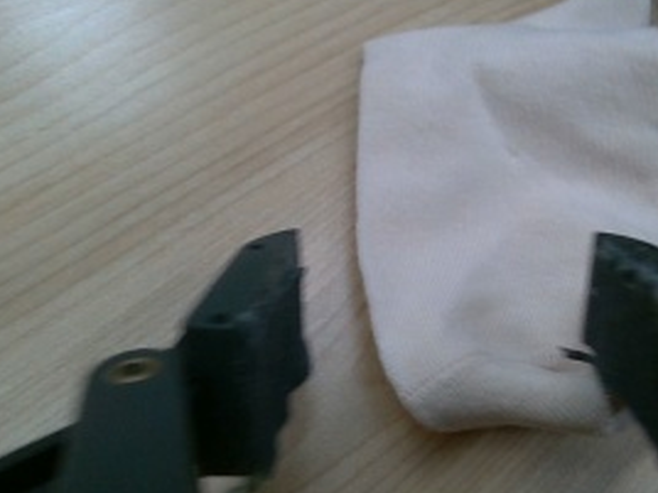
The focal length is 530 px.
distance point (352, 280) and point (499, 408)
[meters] 0.037
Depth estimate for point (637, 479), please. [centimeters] 9.7
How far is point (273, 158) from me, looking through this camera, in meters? 0.133
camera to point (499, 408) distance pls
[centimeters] 8.6
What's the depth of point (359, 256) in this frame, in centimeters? 10.6
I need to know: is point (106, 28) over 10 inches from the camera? No.
